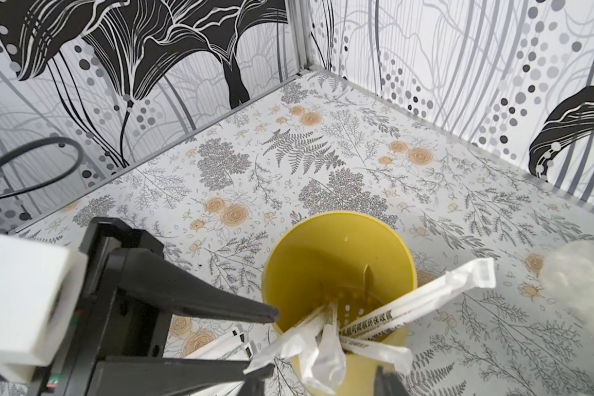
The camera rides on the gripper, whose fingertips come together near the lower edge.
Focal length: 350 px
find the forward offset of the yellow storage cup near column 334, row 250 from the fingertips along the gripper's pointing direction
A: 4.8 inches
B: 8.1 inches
B
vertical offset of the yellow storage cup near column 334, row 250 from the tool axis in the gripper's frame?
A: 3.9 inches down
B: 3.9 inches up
A
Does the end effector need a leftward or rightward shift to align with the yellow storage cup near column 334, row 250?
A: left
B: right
B
